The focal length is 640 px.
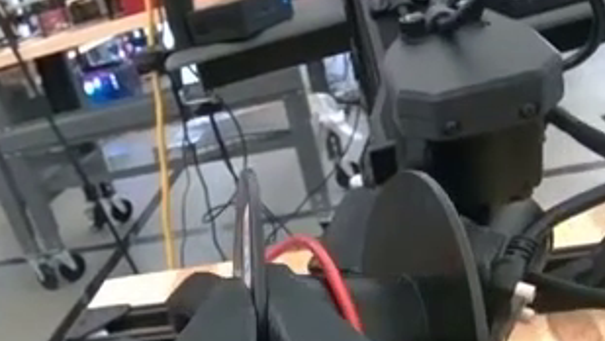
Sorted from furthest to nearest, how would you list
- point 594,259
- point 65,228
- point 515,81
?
point 65,228 > point 594,259 > point 515,81

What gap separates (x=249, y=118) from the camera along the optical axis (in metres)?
2.262

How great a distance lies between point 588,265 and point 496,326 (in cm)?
34.0

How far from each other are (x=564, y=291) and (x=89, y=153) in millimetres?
2347

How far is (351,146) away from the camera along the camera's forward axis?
97.46 inches

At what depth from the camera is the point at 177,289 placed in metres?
0.713

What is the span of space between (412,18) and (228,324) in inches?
8.99

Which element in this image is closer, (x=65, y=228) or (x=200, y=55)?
(x=200, y=55)

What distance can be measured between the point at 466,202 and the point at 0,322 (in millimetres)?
2441

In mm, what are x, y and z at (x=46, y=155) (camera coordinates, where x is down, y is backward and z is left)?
(-62, -2473, 1049)

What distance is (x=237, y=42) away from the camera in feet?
2.960

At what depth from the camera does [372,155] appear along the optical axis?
0.326 meters

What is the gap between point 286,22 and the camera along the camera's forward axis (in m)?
0.923

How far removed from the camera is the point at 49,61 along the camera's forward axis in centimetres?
265.0

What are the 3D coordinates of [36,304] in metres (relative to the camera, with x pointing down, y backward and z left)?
(0.533, -2.373, 1.056)

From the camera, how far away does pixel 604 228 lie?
2.223 ft

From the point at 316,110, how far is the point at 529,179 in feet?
6.499

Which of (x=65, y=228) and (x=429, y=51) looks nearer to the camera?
(x=429, y=51)

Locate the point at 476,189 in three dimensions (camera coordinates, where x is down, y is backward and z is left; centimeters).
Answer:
(0.8, -26.6, -6.8)

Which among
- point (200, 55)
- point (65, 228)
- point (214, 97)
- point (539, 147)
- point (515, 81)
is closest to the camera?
point (515, 81)

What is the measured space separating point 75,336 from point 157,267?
6.100 feet

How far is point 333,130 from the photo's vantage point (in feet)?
7.771
